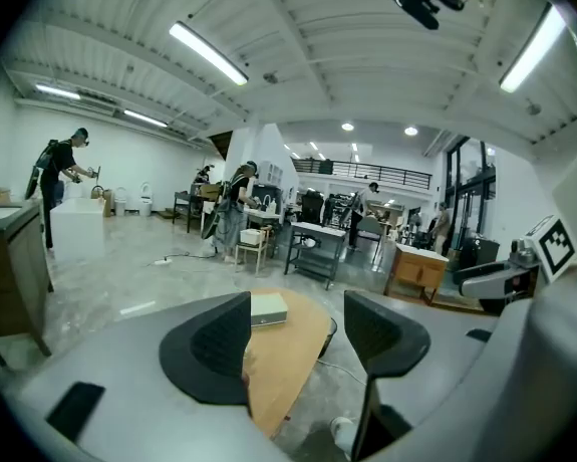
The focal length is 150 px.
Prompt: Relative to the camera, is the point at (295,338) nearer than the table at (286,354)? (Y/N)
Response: N

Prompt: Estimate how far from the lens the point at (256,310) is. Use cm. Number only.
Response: 64.1

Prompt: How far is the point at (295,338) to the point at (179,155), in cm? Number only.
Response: 579.3

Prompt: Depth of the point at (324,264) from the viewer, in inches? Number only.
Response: 89.0

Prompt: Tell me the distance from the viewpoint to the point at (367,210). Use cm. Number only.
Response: 305.5

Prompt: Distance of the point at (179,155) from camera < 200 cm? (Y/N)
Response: N

